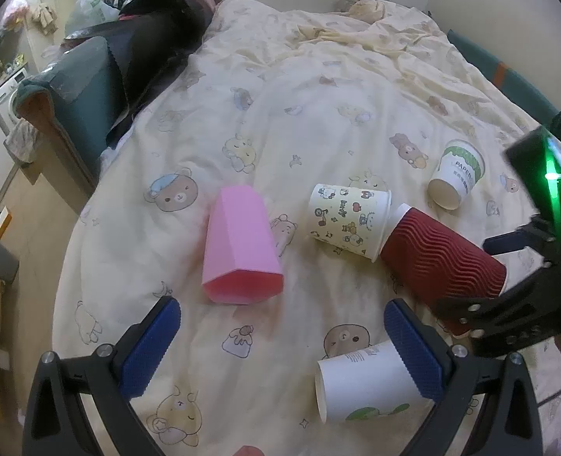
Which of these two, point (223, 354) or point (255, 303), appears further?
point (255, 303)

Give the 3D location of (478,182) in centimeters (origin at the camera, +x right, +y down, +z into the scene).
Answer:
(31.2, -7.3, 27.7)

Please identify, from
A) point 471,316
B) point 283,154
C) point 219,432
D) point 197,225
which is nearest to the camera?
point 471,316

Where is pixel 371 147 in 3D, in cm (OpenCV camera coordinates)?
(12.9, -11.5, 31.0)

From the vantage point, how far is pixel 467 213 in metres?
0.253

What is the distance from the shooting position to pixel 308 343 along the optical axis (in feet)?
0.616

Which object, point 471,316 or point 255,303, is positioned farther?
point 255,303

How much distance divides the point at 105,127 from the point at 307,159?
319 millimetres

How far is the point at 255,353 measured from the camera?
182 millimetres

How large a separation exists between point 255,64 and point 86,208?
421mm

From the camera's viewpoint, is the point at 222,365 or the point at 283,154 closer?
the point at 222,365

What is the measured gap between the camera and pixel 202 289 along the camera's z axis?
0.666 feet

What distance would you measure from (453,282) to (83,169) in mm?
460

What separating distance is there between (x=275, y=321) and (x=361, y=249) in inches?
3.86

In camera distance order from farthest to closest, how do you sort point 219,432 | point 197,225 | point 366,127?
1. point 366,127
2. point 197,225
3. point 219,432

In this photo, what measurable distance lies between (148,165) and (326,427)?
0.314 m

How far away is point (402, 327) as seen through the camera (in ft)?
0.285

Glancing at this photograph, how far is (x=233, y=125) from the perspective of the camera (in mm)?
293

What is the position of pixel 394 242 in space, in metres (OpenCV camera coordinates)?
(0.102, 0.013, 0.198)

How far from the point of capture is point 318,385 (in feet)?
0.492

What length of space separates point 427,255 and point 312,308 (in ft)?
0.368

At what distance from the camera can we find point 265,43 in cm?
49.2

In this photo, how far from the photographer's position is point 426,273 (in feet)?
0.580
